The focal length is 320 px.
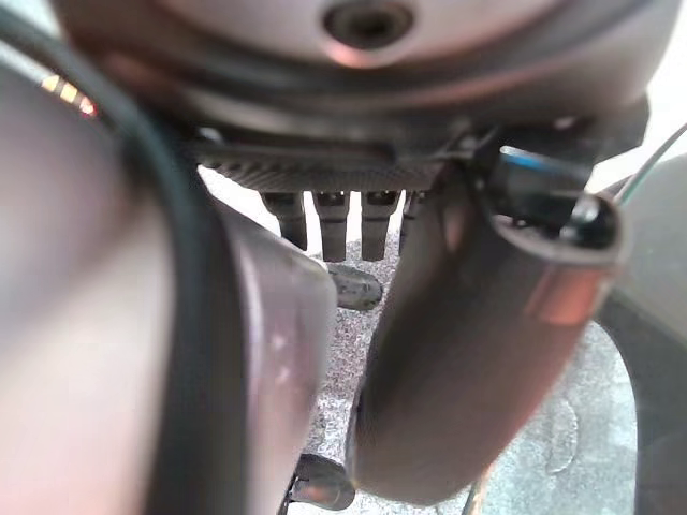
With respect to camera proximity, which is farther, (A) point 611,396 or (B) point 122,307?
(A) point 611,396

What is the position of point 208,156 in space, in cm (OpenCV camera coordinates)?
(-3.2, -2.4, 6.9)

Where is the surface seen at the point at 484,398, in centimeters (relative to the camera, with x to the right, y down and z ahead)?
(2.7, 2.7, 6.9)

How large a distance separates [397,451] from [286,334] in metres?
0.042

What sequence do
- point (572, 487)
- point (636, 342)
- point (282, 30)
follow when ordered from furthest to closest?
point (572, 487) → point (636, 342) → point (282, 30)

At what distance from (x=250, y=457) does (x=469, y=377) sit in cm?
5.2

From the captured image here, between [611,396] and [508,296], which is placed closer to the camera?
[508,296]

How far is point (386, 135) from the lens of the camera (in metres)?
0.060

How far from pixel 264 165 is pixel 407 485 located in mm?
90

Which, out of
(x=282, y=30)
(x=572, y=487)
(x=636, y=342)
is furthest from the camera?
(x=572, y=487)

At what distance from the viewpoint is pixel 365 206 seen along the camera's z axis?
0.127 metres

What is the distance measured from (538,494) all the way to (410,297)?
2.351 feet

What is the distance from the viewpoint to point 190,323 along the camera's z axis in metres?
0.064

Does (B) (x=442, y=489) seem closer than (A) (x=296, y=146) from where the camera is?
No

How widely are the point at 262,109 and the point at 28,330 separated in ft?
0.170

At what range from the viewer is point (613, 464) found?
0.578m

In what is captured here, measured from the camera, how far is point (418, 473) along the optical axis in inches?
3.36

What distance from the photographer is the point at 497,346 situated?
0.202 ft

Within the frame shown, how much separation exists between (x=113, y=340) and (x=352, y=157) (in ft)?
0.181

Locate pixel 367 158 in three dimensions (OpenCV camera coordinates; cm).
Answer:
(0.2, -2.3, 6.6)

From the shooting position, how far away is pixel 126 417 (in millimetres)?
57

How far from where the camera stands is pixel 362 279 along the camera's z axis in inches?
21.54

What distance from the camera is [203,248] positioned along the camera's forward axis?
0.213 ft
